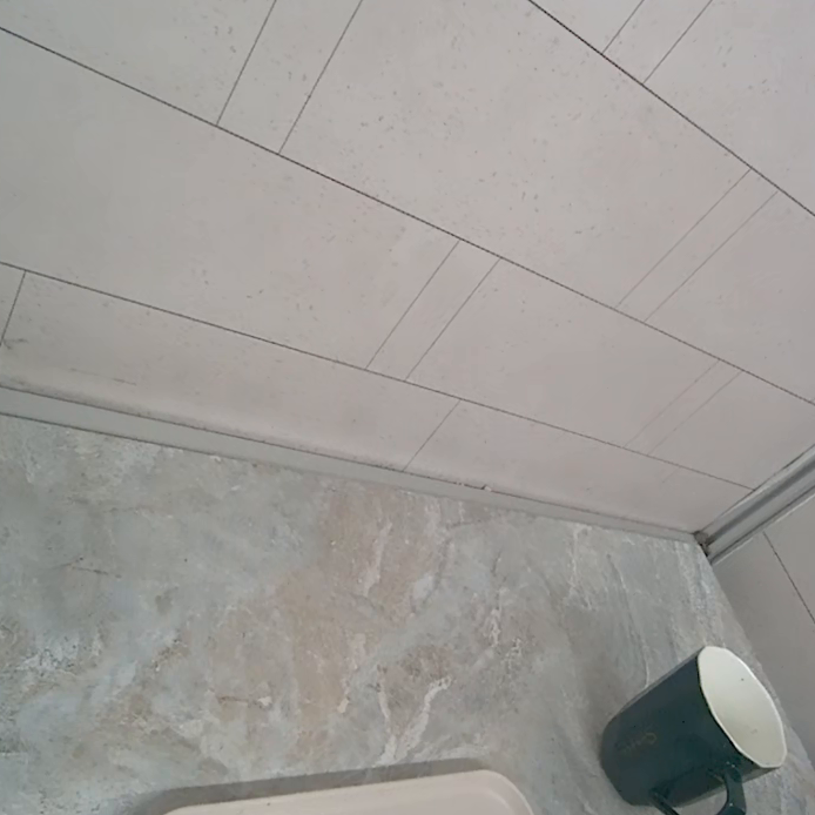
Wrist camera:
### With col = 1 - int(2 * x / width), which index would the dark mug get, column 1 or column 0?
Column 0.

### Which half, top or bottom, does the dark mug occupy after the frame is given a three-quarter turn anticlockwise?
Bottom.

